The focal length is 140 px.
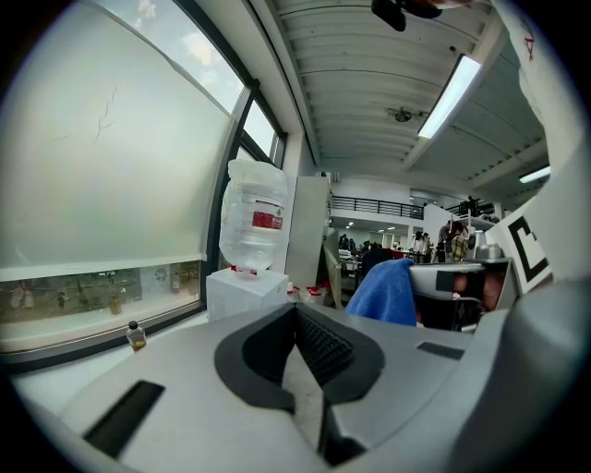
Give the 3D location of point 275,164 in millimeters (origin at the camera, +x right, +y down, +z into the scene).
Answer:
(-283, -1011, 1853)

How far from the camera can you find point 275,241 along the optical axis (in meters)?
0.573

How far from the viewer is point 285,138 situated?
187.5 cm

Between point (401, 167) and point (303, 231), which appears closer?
point (303, 231)

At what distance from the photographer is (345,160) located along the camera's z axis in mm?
2795

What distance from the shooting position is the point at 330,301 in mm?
1595

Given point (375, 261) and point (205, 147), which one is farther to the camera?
point (375, 261)

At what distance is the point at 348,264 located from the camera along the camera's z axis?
10.373ft

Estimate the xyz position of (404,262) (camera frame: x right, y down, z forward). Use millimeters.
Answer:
(119, 30, 129)

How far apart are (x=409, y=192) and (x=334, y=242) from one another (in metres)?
5.663

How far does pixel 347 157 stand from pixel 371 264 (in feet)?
7.521

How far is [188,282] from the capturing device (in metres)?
0.994

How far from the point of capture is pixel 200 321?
30.01 inches

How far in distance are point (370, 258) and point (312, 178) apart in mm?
1485

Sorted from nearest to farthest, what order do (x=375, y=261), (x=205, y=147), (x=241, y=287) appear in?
(x=241, y=287), (x=205, y=147), (x=375, y=261)

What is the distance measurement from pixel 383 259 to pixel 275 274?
1921 millimetres

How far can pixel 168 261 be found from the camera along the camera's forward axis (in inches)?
27.20

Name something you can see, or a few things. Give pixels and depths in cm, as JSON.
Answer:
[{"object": "dispenser", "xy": [241, 287], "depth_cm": 46.9}]
